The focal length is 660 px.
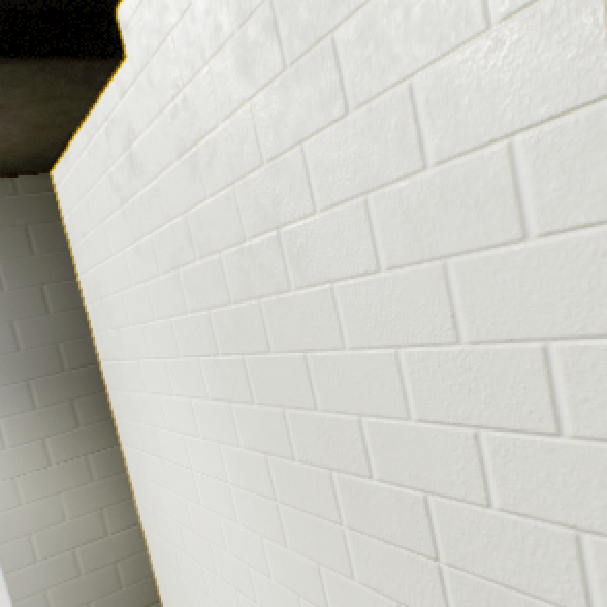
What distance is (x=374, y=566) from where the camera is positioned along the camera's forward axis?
1.69 meters

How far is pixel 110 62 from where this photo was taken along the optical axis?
2.47 m

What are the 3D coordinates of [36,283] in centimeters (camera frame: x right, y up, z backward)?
(-149, 9, -372)

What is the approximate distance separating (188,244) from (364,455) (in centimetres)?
106

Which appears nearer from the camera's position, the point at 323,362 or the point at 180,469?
the point at 323,362

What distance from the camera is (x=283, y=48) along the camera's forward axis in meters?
1.59

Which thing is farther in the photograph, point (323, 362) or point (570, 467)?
point (323, 362)

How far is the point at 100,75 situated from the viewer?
2.56m

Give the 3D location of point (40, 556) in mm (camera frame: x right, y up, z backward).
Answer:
(-1470, -1424, -3573)

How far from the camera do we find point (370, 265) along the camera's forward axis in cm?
146

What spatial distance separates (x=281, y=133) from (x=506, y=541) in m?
1.07

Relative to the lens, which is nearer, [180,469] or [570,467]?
[570,467]

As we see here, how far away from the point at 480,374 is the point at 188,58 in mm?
1338

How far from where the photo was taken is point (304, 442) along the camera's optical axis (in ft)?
6.19

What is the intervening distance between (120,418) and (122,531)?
70cm

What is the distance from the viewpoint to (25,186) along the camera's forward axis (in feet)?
12.3

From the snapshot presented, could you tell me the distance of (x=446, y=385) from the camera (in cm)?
132

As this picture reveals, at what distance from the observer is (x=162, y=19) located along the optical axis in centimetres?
213

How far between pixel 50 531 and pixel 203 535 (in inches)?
48.6

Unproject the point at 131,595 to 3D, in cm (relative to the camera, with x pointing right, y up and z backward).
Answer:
(-103, -175, -379)

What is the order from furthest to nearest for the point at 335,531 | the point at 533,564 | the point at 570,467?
the point at 335,531 → the point at 533,564 → the point at 570,467

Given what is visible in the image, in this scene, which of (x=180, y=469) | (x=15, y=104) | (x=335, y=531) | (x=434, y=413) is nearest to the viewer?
(x=434, y=413)

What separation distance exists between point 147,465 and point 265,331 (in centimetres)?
184
